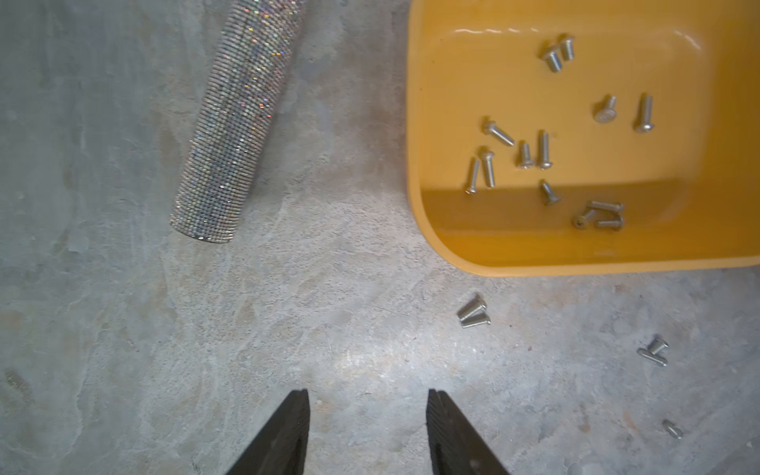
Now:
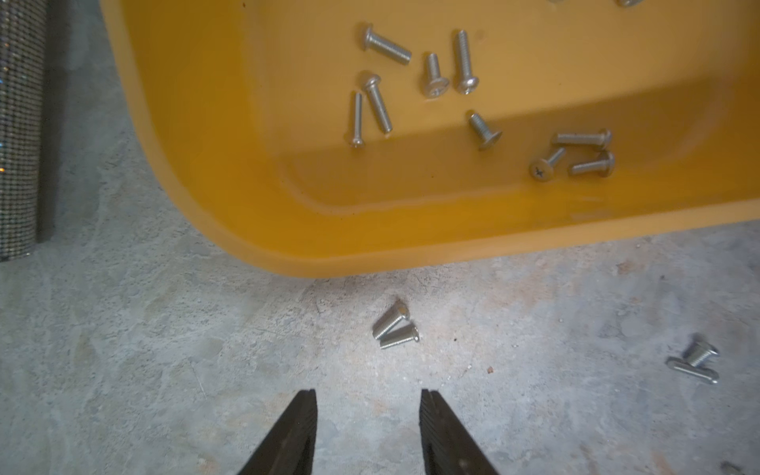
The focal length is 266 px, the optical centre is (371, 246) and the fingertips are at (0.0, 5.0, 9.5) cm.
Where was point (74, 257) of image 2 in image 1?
[253, 243]
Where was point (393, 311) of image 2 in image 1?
[473, 303]
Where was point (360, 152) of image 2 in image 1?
[470, 196]
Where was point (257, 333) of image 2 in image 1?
[377, 310]
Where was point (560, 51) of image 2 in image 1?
[599, 152]
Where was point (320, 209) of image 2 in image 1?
[439, 229]
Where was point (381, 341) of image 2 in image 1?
[462, 323]
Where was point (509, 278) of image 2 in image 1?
[550, 287]
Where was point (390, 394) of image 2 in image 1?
[462, 360]
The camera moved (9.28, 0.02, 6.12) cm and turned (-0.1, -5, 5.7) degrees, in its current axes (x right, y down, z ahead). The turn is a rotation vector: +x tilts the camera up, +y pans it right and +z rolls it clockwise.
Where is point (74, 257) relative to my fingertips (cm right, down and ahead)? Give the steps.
Same point in image 1: (253, 243)
Lens distortion: small
Without the rotation = (253, 243) rotated by (0.1, 5, -5.7) degrees = (280, 253)
Shift in x = 280 - 74 = 206 px
Pixels from centre = 280 - 371 = -91 px
Depth = (focal length * move right - pixels from centre * move ahead) / shift = (266 * 9.28 - (-91) * 6.12) / 206 = (2468.48 - (-556.92)) / 206 = 3025.4 / 206 = 14.7 cm
Right of the camera = (x - centre x) * depth / focal length = (74 - 371) * 14.7 / 266 = -16.4 cm
Down from the camera = (y - centre y) * depth / focal length = (257 - 246) * 14.7 / 266 = 0.6 cm
From the fingertips = (right, down, depth) - fingertips = (-16.4, 0.6, 14.7) - (0.0, 5.0, 9.5) = (-16.4, -4.4, 5.2) cm
Between the fingers? no
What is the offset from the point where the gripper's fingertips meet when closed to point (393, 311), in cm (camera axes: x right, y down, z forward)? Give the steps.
Same point in image 1: (473, 303)
Lens distortion: small
Without the rotation = (473, 303) rotated by (0.1, 5, -5.7) degrees = (506, 293)
Shift in x = 506 - 393 = 113 px
Pixels from centre = 506 - 371 = 135 px
Depth = (focal length * move right - pixels from centre * move ahead) / shift = (266 * 9.28 - 135 * 6.12) / 113 = (2468.48 - 826.2) / 113 = 1642.28 / 113 = 14.5 cm
Right of the camera ≈ 1.2 cm
Down from the camera ≈ 3.3 cm
From the fingertips = (right, down, depth) - fingertips = (1.2, 3.3, 14.5) - (0.0, 5.0, 9.5) = (1.2, -1.7, 5.0) cm
Between the fingers? no
